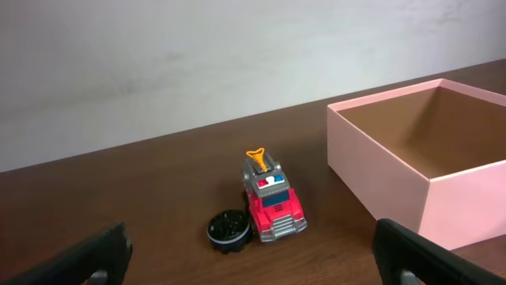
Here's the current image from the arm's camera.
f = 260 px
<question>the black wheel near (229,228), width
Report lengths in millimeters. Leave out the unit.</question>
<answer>53</answer>
